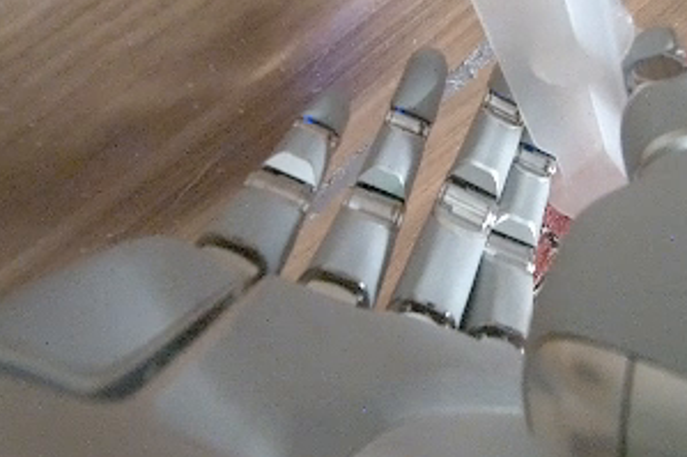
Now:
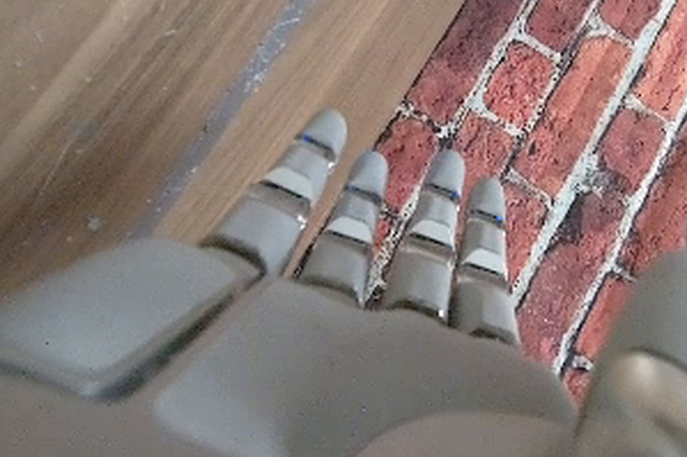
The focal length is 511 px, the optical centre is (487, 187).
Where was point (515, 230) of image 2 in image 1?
hidden
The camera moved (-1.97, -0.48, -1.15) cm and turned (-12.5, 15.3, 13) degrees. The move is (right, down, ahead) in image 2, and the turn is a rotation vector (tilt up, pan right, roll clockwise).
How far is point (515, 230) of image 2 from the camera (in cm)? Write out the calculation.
Same point in image 1: hidden, so can't triangulate
Depth ≈ 53.3 cm
